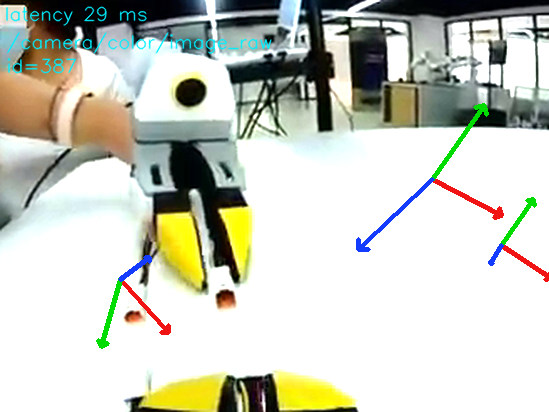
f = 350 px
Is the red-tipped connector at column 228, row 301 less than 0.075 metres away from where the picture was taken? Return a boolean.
False
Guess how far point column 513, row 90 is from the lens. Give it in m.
4.495
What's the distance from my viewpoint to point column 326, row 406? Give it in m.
0.084
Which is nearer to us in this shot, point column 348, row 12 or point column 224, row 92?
point column 224, row 92
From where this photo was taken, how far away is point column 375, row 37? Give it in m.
5.290
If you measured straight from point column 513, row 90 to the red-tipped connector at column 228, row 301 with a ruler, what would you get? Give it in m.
6.112
